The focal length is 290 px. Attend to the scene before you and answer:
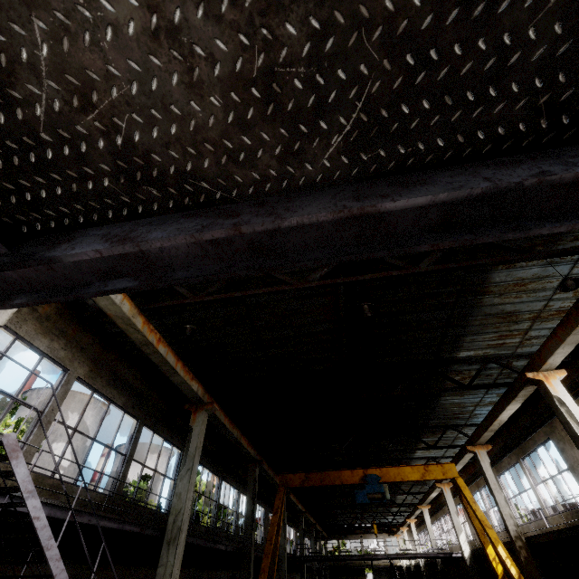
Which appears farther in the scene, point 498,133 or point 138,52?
point 498,133

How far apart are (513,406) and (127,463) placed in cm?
1545

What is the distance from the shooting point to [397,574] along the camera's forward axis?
43.5 meters

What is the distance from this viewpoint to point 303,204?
1048mm

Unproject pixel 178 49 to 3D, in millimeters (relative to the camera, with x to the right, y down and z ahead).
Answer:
(-310, -671, 809)

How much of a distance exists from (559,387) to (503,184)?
40.4 feet

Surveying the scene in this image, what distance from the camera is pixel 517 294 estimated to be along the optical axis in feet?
32.0

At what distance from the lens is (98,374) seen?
10062 mm

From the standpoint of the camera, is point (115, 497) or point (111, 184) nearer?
point (111, 184)

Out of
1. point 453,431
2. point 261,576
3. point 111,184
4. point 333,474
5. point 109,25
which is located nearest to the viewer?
point 109,25

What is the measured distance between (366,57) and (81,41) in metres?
0.79

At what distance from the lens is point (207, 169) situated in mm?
1048

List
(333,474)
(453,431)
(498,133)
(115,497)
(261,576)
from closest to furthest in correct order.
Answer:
1. (498,133)
2. (115,497)
3. (261,576)
4. (333,474)
5. (453,431)

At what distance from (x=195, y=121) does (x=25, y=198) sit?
760 mm

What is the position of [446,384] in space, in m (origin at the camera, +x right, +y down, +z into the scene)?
(7.80, 4.74, 14.38)

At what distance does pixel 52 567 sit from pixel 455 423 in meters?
20.3

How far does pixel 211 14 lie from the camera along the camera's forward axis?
76cm

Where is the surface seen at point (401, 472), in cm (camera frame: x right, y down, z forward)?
(588, 964, 1523)

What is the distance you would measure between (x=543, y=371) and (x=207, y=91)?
13.1 m

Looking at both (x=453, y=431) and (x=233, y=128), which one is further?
(x=453, y=431)

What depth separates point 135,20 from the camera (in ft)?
2.51

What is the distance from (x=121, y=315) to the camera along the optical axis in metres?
7.47

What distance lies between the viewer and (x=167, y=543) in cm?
840
